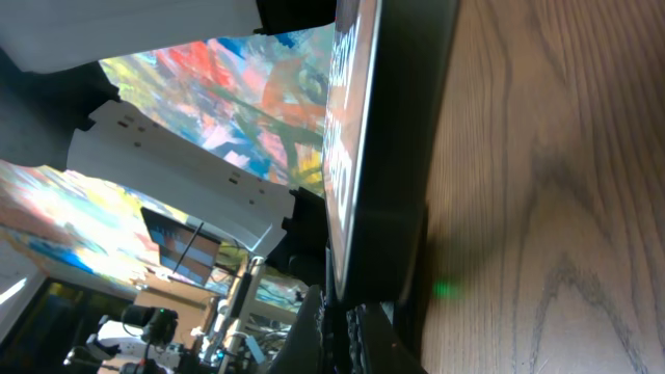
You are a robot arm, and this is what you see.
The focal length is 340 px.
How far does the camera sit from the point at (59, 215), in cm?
241.5 centimetres

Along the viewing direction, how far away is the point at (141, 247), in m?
2.558 metres

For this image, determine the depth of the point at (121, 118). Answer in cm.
28.8 centimetres

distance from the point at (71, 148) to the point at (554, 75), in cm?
42.7 centimetres

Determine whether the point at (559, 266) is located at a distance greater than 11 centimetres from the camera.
Yes

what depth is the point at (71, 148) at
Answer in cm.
27.3 centimetres

